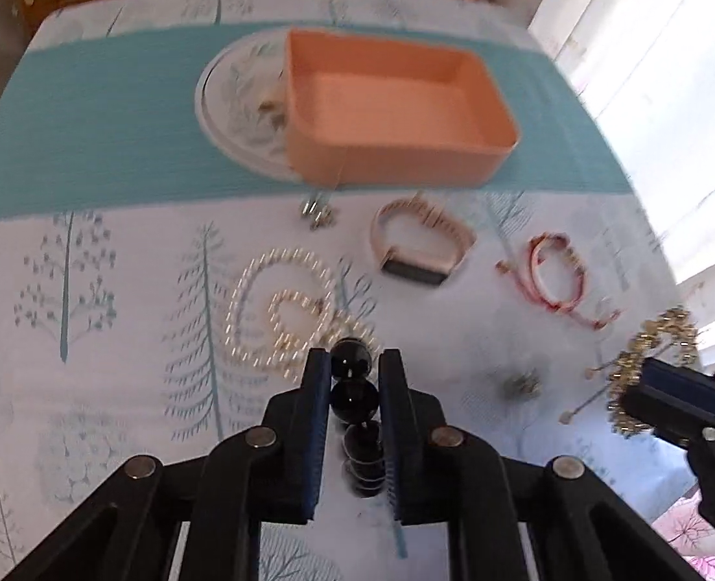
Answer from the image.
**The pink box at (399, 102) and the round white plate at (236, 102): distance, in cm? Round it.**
14 cm

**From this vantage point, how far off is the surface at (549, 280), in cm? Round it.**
27 cm

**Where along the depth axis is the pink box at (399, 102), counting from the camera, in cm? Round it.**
31 cm

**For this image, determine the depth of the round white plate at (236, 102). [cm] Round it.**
28 cm

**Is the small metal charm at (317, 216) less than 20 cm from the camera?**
no

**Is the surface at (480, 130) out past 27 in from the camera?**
no

